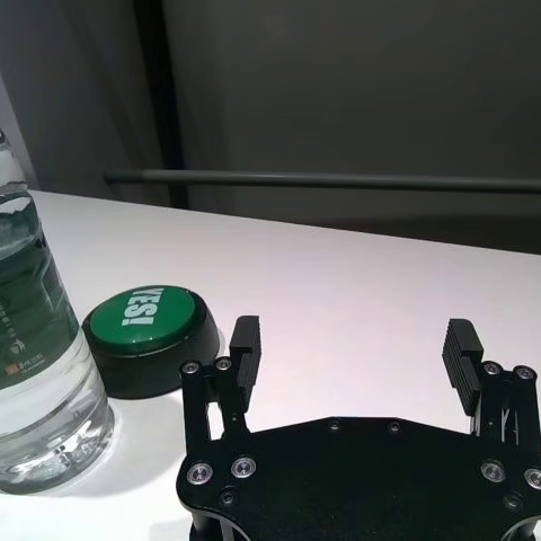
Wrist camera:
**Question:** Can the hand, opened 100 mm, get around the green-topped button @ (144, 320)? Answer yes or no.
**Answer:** Yes.

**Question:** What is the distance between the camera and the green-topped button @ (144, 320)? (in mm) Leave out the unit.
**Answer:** 251

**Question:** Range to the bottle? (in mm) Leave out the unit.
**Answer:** 189

